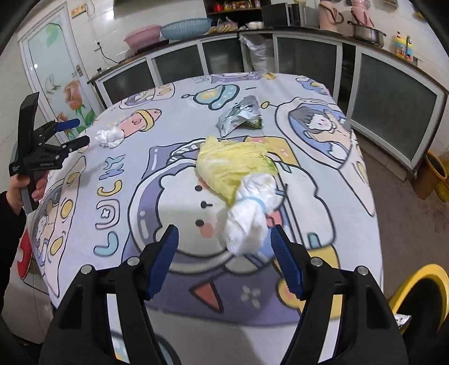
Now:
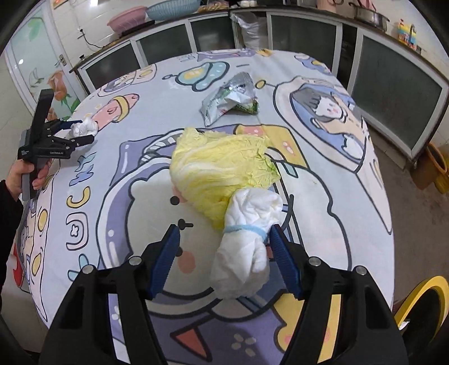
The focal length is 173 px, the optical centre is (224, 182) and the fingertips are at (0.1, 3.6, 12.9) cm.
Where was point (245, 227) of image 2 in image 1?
[248, 197]
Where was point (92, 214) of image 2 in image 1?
[124, 200]
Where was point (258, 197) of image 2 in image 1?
[257, 177]
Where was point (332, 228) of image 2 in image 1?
[317, 206]
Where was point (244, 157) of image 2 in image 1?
[250, 157]
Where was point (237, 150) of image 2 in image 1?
[245, 152]
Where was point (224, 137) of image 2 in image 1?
[236, 143]
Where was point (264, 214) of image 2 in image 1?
[261, 189]
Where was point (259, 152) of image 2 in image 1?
[262, 153]
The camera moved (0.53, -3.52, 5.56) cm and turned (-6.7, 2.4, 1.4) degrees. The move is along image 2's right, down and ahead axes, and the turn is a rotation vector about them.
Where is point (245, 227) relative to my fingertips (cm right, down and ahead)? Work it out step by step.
Match in image 1: (248, 197)
Lens distortion: small
Corrected for the turn = (248, 197) rotated by (6.7, -2.4, -1.4) degrees = (241, 176)
Parallax in y = 176 - 227 = -51 px
Pixels from centre = 176 - 182 = -6 px
Depth = (focal length * move down - pixels from centre * move ahead) / parallax = (173 * (-3.52) - (-6) * 5.56) / (-51) = (-608.96 - (-33.36)) / (-51) = -575.6 / (-51) = 11.3 cm
Right of the camera = (x - centre x) * depth / focal length = (245 - 224) * 11.3 / 173 = 1.4 cm
Down from the camera = (y - centre y) * depth / focal length = (227 - 182) * 11.3 / 173 = 2.9 cm
Offset = (right, down, depth) - fingertips = (1.4, 2.9, 11.3) - (0.1, 3.6, 12.9) = (1.3, -0.7, -1.6) cm
Between the fingers? maybe
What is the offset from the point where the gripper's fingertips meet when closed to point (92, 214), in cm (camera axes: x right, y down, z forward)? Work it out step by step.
Match in image 1: (124, 200)
Lens distortion: too large to triangulate
Depth: about 16.5 cm
Right of the camera: about -16.3 cm
Down from the camera: about 4.0 cm
Offset = (right, down, depth) - fingertips = (-16.3, 4.0, 16.5) - (0.1, 3.6, 12.9) = (-16.4, 0.4, 3.6) cm
Between the fingers? no
